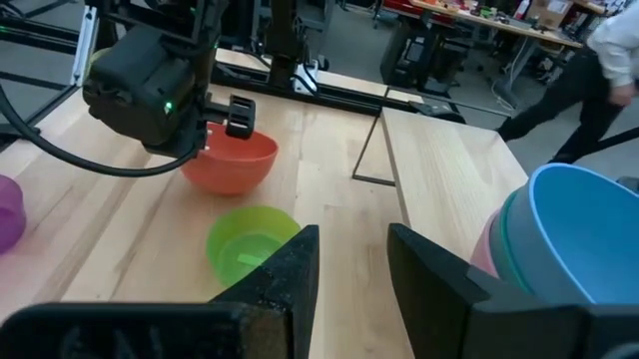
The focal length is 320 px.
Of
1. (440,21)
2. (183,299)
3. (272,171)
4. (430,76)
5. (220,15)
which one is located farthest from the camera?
(430,76)

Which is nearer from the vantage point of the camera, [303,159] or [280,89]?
[303,159]

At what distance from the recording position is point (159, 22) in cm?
25.4

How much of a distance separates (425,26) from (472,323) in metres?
3.12

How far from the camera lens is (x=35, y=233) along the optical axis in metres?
0.38

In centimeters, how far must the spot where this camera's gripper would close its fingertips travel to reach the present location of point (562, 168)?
20.5

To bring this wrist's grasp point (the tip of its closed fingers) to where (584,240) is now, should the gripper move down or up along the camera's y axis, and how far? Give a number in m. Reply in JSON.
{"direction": "down", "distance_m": 0.027}

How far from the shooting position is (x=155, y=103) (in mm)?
244

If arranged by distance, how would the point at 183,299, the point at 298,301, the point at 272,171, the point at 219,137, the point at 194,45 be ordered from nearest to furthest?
1. the point at 298,301
2. the point at 194,45
3. the point at 183,299
4. the point at 219,137
5. the point at 272,171

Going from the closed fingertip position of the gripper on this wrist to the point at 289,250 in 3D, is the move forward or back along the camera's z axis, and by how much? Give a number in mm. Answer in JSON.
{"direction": "back", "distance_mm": 26}

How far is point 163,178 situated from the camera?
0.48 meters

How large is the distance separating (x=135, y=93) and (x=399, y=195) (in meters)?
0.27

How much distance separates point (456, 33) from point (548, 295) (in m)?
3.13

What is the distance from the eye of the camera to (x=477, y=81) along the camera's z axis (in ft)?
11.84

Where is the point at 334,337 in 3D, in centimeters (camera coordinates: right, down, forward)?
(1.9, 17.6, 37.0)

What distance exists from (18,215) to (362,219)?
0.44 metres

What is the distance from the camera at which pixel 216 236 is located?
1.293 feet

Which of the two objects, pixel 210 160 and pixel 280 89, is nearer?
pixel 210 160

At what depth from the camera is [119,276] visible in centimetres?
36.4

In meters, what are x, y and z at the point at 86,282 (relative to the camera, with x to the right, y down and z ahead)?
(-0.254, 0.109, 0.352)

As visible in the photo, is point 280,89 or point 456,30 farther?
point 456,30

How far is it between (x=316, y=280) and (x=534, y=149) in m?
3.22

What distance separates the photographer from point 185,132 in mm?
335

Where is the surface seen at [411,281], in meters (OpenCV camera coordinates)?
(0.024, 0.026, 0.084)

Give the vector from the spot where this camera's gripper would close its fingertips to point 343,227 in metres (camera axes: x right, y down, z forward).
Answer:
(0.028, 0.049, 0.383)

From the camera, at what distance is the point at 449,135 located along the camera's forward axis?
469mm

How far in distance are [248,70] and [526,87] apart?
3.99 m
